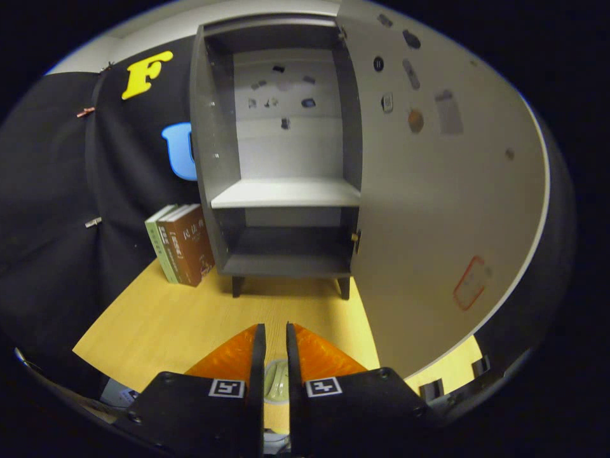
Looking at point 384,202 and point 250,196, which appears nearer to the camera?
point 384,202

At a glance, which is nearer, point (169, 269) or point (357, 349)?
point (357, 349)

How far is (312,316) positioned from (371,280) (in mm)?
220

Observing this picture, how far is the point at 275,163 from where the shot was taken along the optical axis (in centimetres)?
68.3

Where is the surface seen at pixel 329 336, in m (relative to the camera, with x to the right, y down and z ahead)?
(0.064, 0.279, 0.415)

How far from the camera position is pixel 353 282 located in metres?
0.582

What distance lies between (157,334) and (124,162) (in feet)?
2.620

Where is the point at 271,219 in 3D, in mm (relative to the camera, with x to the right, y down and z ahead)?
(-116, -40, 720)

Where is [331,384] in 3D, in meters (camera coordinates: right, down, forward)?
(0.014, 0.072, 0.062)

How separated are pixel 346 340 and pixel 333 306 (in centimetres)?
11.5

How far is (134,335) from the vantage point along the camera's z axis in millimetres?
341

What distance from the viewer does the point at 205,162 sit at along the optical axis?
0.407m

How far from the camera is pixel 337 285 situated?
22.70 inches

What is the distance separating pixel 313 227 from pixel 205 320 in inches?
18.87

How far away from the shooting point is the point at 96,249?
2.072ft

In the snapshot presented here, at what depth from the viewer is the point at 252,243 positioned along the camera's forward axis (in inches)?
24.31

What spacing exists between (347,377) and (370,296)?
0.288m

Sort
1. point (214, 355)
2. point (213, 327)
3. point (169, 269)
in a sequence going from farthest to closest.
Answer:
point (169, 269), point (213, 327), point (214, 355)

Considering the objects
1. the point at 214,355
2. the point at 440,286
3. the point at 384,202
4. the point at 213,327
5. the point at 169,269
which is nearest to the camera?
the point at 214,355

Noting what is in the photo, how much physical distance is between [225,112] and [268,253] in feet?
1.635

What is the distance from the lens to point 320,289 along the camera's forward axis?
22.26 inches

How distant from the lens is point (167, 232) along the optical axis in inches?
20.00

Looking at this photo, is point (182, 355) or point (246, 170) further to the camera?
point (246, 170)
